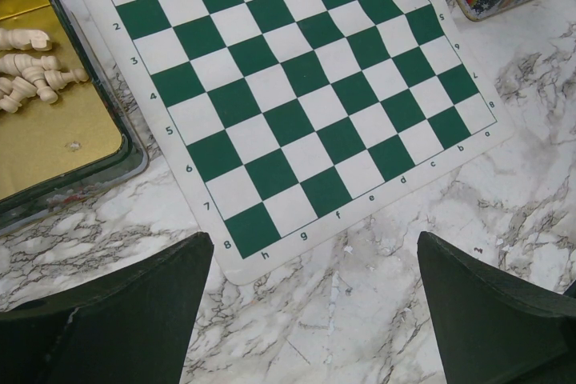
State the distance between the gripper fingertips and the gold tray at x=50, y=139. That's about 26.6 centimeters.
State the distance between the gripper fingertips and the board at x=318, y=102. That's about 21.6 centimeters.
